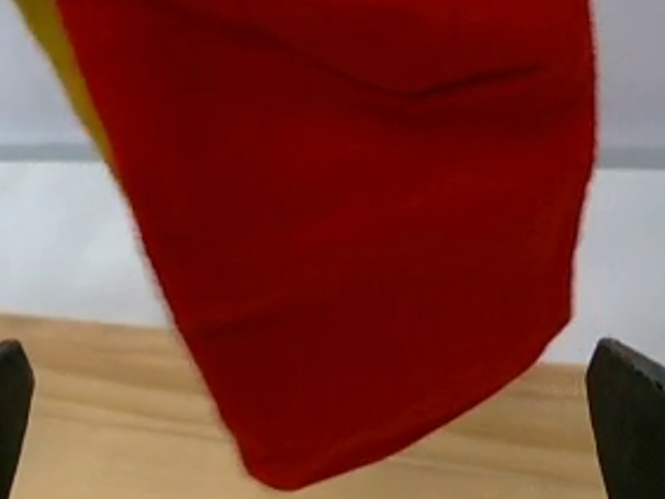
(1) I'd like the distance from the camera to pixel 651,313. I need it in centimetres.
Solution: Approximately 35.4 centimetres.
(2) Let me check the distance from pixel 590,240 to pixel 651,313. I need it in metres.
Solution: Approximately 0.047 metres.
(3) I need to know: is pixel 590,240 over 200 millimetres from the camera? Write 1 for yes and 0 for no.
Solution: 1
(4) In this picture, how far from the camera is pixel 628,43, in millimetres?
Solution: Approximately 404 millimetres.
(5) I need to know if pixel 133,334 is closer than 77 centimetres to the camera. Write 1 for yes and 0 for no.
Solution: 1
